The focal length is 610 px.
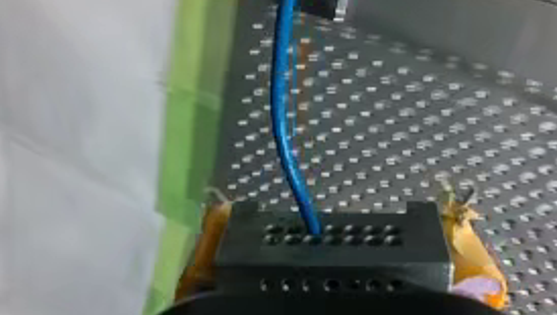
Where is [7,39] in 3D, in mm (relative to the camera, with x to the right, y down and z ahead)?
(-265, -115, 643)

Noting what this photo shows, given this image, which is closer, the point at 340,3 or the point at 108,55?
the point at 340,3

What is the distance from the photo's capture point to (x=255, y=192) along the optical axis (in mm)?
571

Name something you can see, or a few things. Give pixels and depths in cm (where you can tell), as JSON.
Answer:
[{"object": "white sheet", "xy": [27, 145], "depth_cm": 67.8}, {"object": "black connector", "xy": [328, 259]}, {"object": "blue cable", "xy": [283, 94]}]

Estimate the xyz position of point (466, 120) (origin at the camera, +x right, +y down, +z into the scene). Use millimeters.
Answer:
(148, -29, 475)

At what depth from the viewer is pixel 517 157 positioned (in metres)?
0.47

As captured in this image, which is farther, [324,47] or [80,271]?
[80,271]

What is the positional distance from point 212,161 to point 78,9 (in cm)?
18.9

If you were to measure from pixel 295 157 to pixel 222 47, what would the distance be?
11.4 centimetres

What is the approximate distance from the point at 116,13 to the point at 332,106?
222mm

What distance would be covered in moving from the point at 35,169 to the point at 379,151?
15.12 inches

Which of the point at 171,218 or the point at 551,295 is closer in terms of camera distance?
the point at 551,295

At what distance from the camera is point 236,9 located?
0.53 m

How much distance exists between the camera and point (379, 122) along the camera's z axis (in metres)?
0.50

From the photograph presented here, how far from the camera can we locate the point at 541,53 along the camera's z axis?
17.33 inches

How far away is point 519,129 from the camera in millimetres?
460

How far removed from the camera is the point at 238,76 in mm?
544

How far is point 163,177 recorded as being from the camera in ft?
2.01
